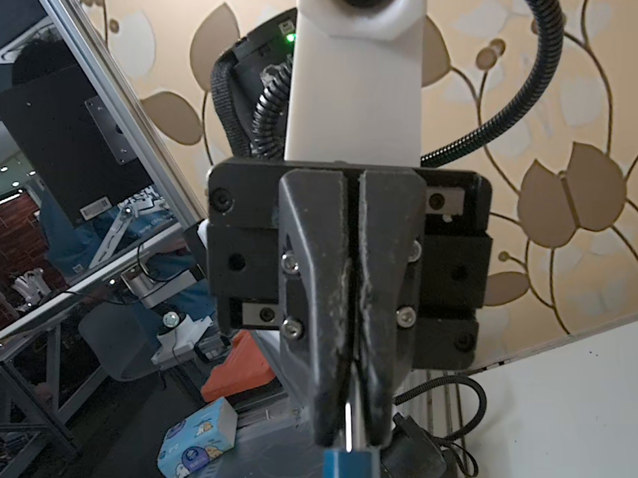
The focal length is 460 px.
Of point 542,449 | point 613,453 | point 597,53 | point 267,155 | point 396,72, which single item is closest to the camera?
point 396,72

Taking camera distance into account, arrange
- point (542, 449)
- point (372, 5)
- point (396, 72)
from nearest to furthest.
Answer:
point (372, 5), point (396, 72), point (542, 449)

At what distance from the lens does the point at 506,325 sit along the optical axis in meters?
0.752

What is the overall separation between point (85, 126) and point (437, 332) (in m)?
0.840

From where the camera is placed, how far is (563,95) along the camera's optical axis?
610 millimetres

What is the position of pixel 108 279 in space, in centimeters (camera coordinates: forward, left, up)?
(86.9, 38.0, -7.0)

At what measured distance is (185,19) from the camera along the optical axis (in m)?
0.680

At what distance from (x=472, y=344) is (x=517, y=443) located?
0.495 metres

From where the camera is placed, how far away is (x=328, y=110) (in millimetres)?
159

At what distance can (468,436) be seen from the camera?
2.019 feet

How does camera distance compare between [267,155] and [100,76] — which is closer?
[267,155]

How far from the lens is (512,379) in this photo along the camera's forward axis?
661 millimetres

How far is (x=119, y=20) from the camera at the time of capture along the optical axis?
0.700 meters

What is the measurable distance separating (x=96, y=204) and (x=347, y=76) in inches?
32.21

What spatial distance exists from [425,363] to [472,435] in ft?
1.719

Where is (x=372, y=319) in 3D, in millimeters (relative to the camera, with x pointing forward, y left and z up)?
(99, -13, -17)

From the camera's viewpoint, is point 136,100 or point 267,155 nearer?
point 267,155

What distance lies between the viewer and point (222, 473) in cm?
82.9

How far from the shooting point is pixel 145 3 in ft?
2.242

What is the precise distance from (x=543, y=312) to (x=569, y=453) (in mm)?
261

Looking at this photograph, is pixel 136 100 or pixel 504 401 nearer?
pixel 504 401

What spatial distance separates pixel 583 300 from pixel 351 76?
0.713m

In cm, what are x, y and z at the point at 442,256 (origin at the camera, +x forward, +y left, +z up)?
(16.6, -4.7, -0.6)
